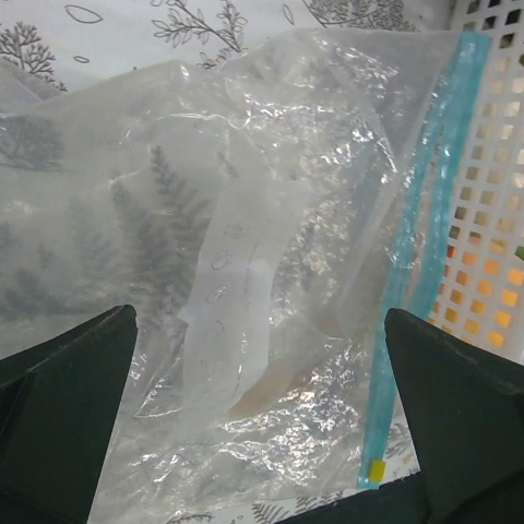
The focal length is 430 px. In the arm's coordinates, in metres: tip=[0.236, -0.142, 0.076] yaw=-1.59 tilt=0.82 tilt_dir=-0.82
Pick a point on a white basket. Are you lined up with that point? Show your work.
White basket: pixel (493, 294)
Going straight down, the gripper lands at: (180, 270)
Error right in the picture ≈ 0.160 m
Error up in the picture ≈ -0.029 m
Picture right, in the arm's axes = (cos(yaw), sin(yaw)) = (cos(-1.59), sin(-1.59)) = (-0.019, -1.000)
Picture up, in the arm's axes = (-sin(yaw), cos(yaw)) = (1.000, -0.019)
Move = error right · picture right + error up · picture up = 0.160 · (-0.019, -1.000) + (-0.029) · (1.000, -0.019) = (-0.032, -0.159) m
Goal = tip + move = (0.236, -0.142) + (-0.032, -0.159) = (0.204, -0.301) m
Length of the move = √((-0.032)² + (-0.159)²) = 0.162 m
Lined up (within 0.02 m)? 0.162 ≥ 0.02, so no
